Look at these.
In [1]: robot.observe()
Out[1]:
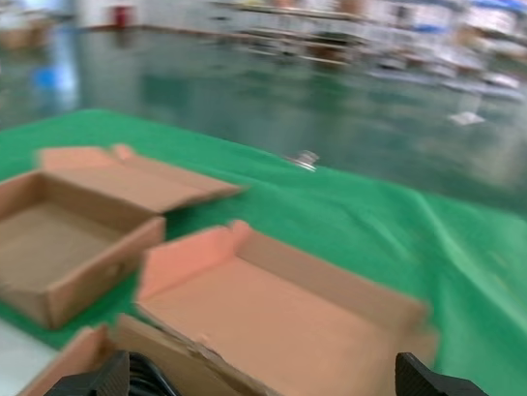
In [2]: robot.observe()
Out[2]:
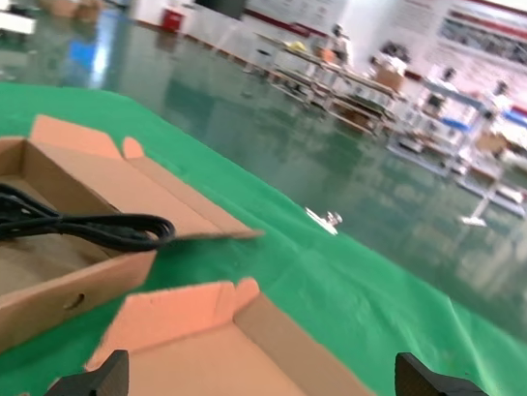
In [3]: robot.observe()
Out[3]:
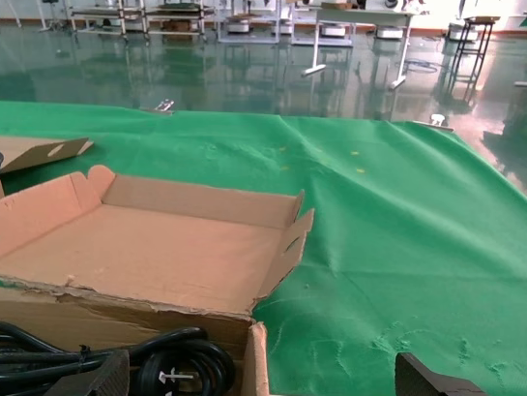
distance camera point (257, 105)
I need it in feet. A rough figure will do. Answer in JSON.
{"value_ft": 10}

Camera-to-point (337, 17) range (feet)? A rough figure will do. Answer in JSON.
{"value_ft": 10}

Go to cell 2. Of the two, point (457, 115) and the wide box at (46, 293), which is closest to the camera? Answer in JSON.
{"value": "wide box at (46, 293)"}

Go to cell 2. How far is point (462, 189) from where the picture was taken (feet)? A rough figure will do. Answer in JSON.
{"value_ft": 14}

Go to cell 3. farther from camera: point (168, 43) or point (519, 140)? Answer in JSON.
{"value": "point (168, 43)"}

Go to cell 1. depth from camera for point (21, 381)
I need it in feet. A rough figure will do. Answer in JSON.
{"value_ft": 1}

